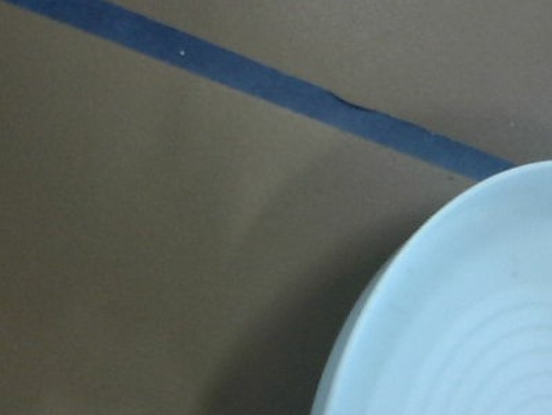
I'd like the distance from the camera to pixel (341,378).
171 mm.
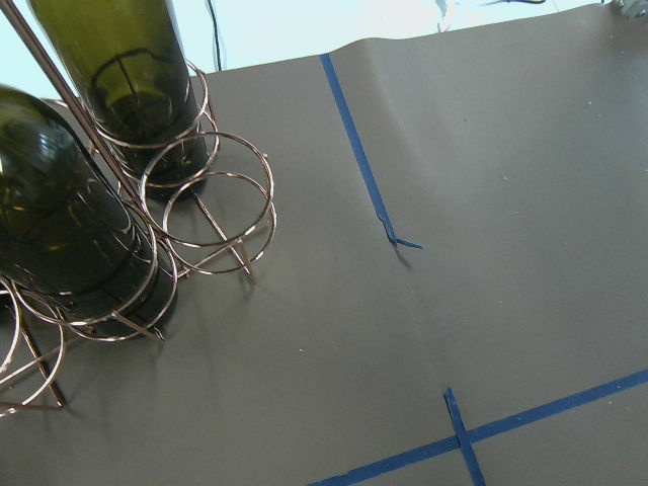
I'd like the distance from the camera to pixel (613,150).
487 mm.
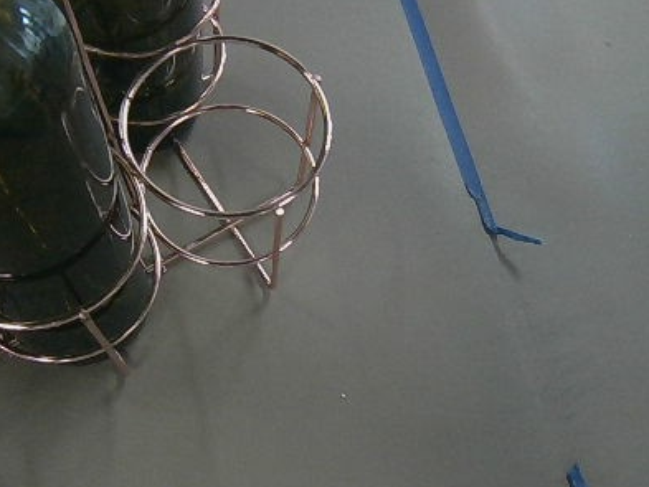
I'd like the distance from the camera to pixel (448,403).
400 mm.
